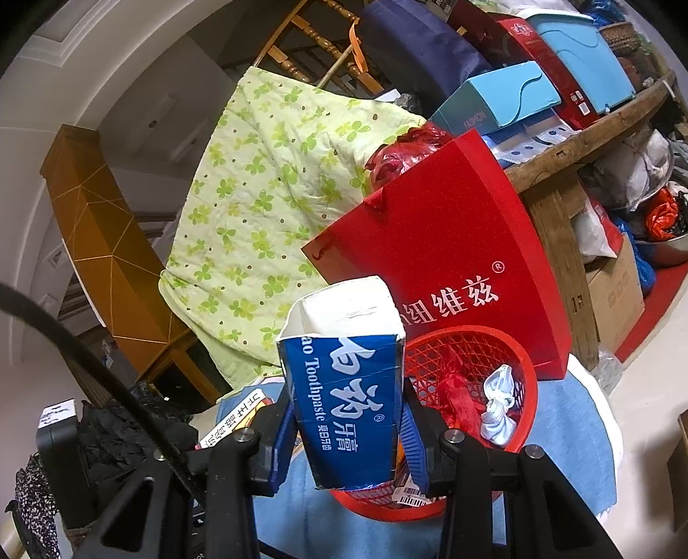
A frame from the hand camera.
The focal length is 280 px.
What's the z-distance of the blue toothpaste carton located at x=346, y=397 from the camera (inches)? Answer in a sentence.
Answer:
In camera coordinates, the blue toothpaste carton located at x=346, y=397 has a depth of 3.4 in.
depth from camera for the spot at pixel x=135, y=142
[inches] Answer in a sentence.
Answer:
Seen from the camera, the spot at pixel x=135, y=142 lies at a depth of 86.6 in.
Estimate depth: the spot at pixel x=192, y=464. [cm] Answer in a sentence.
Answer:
The distance between the lens and the spot at pixel x=192, y=464 is 6.0 cm.
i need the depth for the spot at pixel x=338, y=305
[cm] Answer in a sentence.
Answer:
Relative to the camera, the spot at pixel x=338, y=305 sits at a depth of 10.6 cm.
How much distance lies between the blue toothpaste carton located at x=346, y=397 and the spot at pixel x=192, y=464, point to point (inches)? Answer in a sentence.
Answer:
The Euclidean distance from the blue toothpaste carton located at x=346, y=397 to the spot at pixel x=192, y=464 measures 2.2 in.
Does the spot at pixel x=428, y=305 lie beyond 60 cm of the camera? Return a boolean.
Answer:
false
